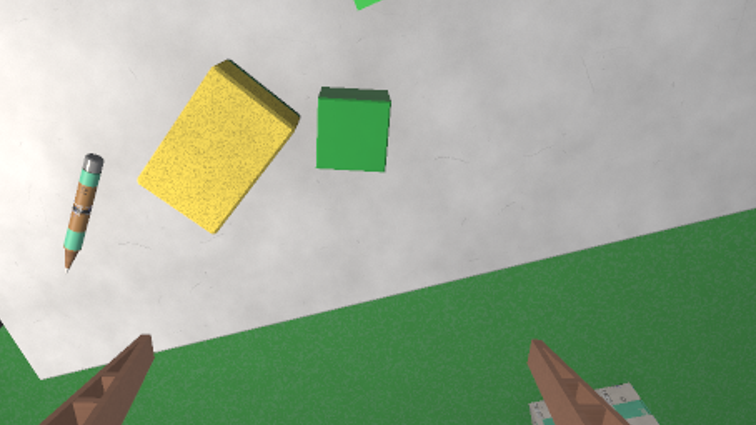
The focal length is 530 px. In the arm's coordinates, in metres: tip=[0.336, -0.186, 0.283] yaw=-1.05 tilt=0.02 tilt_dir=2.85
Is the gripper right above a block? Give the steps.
Block: at (352, 129)
Spot straight below the gripper: (349, 154)
Offset right in the picture ≈ 0.001 m
Offset up in the picture ≈ 0.016 m
Picture right, in the arm's axes = (cos(yaw), sin(yaw)) = (cos(-1.05), sin(-1.05)) = (0.498, -0.867)
Picture up, in the arm's axes = (-sin(yaw), cos(yaw)) = (0.867, 0.498)
Move = offset right × picture right + offset up × picture up = 0.001 × (0.498, -0.867) + 0.016 × (0.867, 0.498) = (0.014, 0.007) m
Target = tip + move = (0.336, -0.186) + (0.014, 0.007) = (0.350, -0.179) m
Length of the move = √(0.014² + 0.007²) = 0.016 m
Lined up (within 0.02 m)? 0.016 < 0.02, so yes
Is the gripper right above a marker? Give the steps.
Marker: at (82, 207)
Spot straight below the gripper: (349, 154)
Offset right in the picture ≈ -0.188 m
Offset up in the picture ≈ -0.051 m
Picture right, in the arm's axes = (cos(yaw), sin(yaw)) = (cos(-1.05), sin(-1.05)) = (0.498, -0.867)
Picture up, in the arm's axes = (-sin(yaw), cos(yaw)) = (0.867, 0.498)
Move = offset right × picture right + offset up × picture up = -0.188 × (0.498, -0.867) + (-0.051) × (0.867, 0.498) = (-0.138, 0.138) m
Target = tip + move = (0.336, -0.186) + (-0.138, 0.138) = (0.198, -0.048) m
Length of the move = √((-0.138)² + 0.138²) = 0.195 m
Lined up (within 0.02 m)? 0.195 ≥ 0.02, so no
